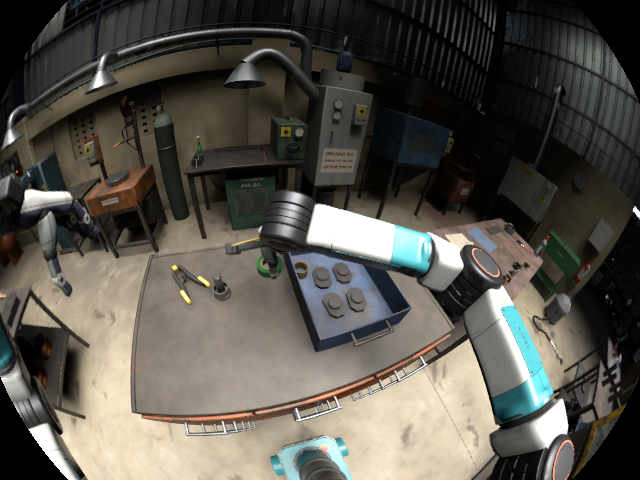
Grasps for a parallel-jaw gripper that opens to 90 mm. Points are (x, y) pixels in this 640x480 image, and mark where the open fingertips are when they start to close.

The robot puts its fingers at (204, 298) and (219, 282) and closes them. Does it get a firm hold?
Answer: No

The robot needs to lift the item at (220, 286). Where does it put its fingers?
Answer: [[208, 282], [229, 285]]

